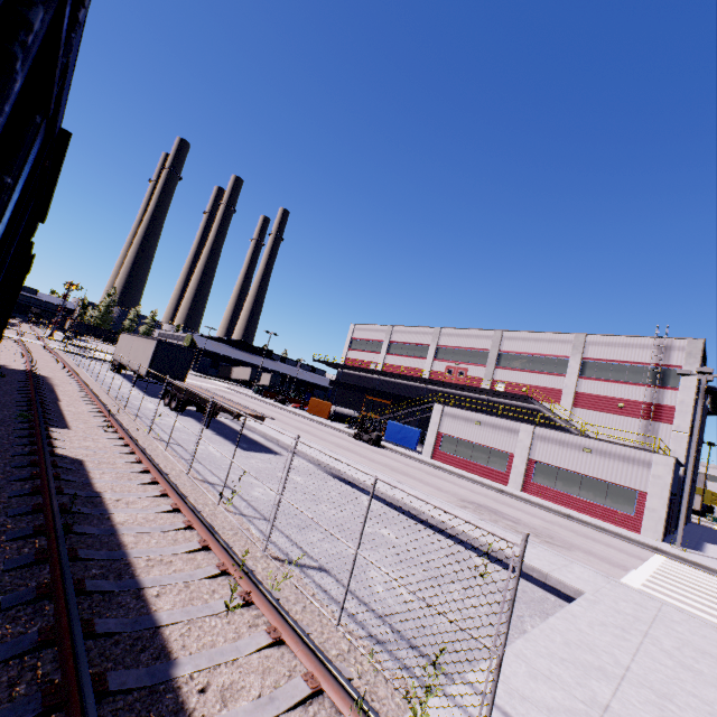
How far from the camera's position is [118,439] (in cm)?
1075

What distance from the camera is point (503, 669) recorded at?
15.9 ft

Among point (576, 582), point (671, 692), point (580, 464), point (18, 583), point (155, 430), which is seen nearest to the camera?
point (18, 583)

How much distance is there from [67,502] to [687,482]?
27.5m

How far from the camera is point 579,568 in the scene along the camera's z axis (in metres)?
10.6

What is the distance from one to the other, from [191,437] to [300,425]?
17479 millimetres

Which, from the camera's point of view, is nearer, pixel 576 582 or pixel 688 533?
pixel 576 582

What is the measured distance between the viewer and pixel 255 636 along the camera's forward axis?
417cm

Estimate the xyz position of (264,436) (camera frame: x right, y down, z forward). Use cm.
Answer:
(-524, 436, 2008)

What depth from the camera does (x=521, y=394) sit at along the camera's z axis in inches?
1302

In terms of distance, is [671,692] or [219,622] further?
[671,692]

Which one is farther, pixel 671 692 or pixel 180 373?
pixel 180 373

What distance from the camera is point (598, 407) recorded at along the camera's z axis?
31469mm

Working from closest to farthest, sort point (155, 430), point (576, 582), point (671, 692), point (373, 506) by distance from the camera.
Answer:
point (671, 692), point (576, 582), point (373, 506), point (155, 430)

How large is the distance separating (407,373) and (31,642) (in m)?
44.7

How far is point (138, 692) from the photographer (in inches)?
125

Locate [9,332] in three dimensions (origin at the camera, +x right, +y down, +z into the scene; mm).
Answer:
(-44809, -3380, 46031)

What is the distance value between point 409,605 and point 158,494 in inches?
215

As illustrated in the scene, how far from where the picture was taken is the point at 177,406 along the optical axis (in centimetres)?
2066

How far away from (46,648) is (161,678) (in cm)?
110

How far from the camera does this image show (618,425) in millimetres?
30141

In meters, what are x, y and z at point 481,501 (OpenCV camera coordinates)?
(6.49, 7.55, 18.95)

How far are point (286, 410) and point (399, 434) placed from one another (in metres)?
15.4
